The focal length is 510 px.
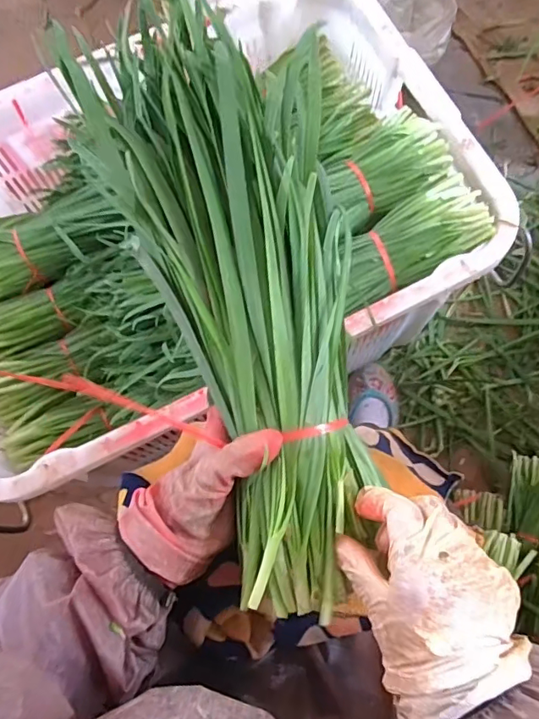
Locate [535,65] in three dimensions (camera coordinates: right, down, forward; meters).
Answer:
(0.562, -0.616, 1.110)

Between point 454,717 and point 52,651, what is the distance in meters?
0.21

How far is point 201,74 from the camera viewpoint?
331 millimetres

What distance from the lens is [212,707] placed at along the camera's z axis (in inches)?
9.80

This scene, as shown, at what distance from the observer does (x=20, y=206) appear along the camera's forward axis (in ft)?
2.61

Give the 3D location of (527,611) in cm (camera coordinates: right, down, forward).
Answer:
(33.9, 33.0, 63.6)

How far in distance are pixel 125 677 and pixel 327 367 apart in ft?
0.72

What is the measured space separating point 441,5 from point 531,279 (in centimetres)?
58.3

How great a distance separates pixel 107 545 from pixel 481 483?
2.201 feet

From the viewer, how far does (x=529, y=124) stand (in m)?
1.06

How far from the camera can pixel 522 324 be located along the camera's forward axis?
35.49 inches

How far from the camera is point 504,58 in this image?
1.13 meters

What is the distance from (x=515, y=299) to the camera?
925 millimetres

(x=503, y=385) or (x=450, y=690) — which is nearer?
(x=450, y=690)

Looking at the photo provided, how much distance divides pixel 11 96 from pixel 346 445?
0.63m

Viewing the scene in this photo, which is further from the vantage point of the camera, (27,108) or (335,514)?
(27,108)

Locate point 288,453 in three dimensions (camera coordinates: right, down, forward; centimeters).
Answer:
(1.2, 5.8, 31.2)

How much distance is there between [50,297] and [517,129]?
3.086 ft

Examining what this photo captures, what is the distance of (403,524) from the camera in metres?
0.27

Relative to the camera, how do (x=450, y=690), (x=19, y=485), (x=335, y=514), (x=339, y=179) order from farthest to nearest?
(x=339, y=179) → (x=19, y=485) → (x=335, y=514) → (x=450, y=690)

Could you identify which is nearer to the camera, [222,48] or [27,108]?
[222,48]

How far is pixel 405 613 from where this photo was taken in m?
0.24

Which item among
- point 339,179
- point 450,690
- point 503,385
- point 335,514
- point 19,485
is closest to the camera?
point 450,690
